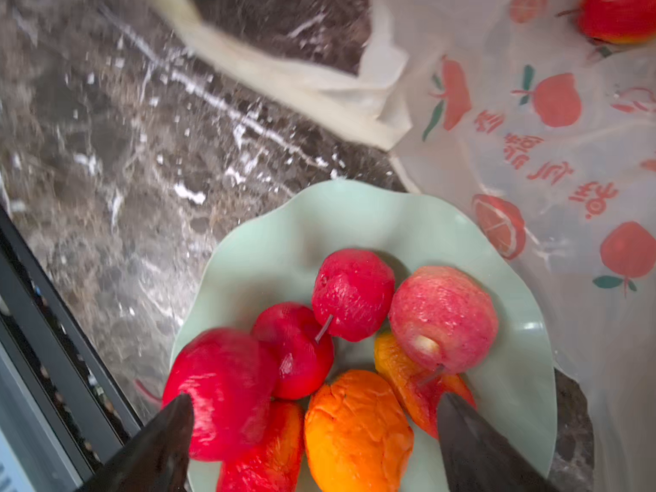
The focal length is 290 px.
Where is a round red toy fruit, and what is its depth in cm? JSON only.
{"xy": [442, 312], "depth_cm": 15.6}
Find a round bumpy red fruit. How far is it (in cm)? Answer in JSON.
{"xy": [285, 328], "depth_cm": 18.5}
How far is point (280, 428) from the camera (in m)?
0.17
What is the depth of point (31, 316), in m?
0.25
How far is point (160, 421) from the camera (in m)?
0.07
